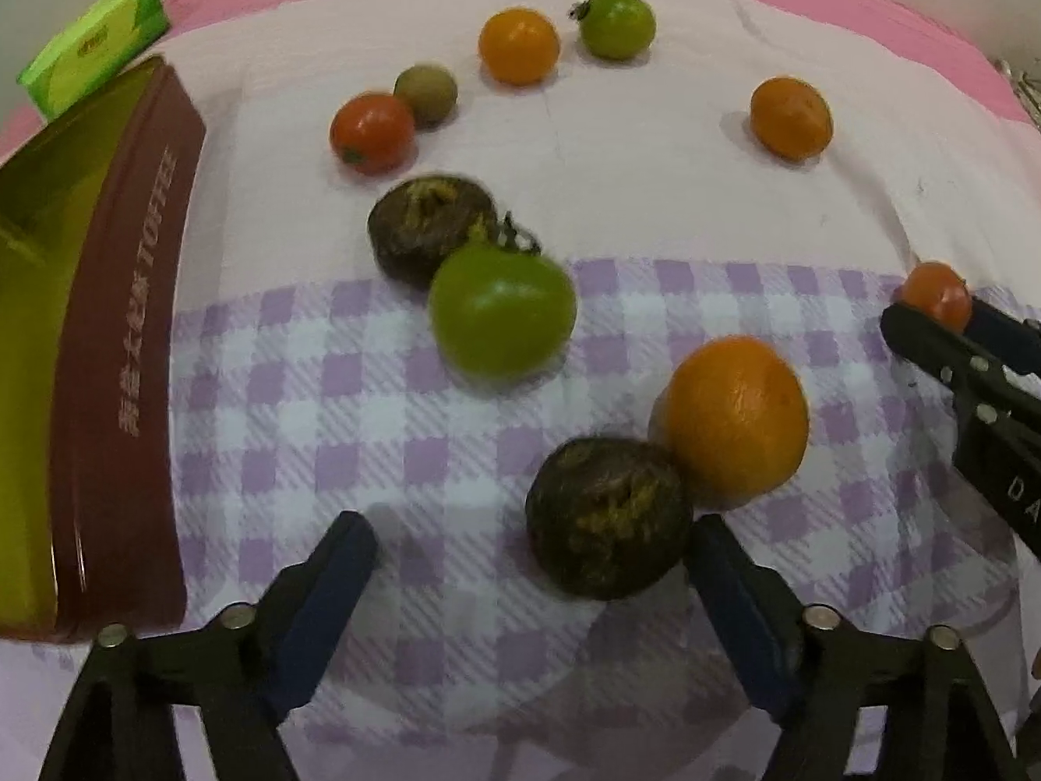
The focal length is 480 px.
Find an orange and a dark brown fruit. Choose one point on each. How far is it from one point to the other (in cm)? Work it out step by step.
Orange: at (734, 422), depth ≈ 10.5 cm
Dark brown fruit: at (609, 519), depth ≈ 10.3 cm
Offset across the image ≈ 3.7 cm
Depth offset = 10.5 − 10.3 = 0.2 cm
Total distance = √(offset across the image² + depth offset²) = √(3.7² + 0.2²) = 3.7 cm
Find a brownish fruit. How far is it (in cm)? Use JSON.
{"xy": [426, 94], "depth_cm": 15.1}
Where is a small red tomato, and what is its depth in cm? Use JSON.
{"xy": [373, 133], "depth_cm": 13.8}
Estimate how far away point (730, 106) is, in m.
0.18
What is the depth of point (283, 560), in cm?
11.9
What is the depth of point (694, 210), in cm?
15.9
